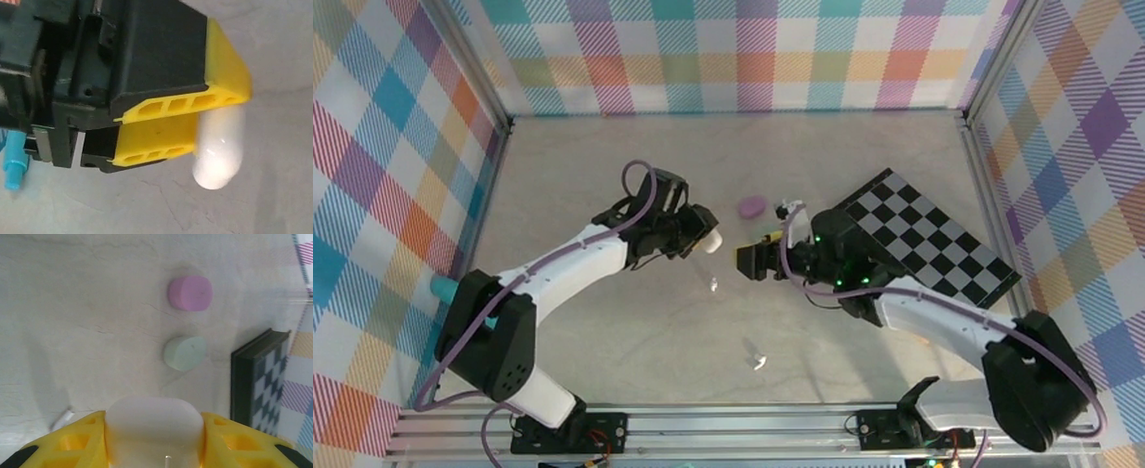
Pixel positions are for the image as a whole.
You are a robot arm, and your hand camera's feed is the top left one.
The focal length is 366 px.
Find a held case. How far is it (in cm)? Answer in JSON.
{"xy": [219, 153], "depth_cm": 16.4}
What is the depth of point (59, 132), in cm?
14.7
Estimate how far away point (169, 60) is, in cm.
14.2
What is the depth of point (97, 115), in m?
0.138
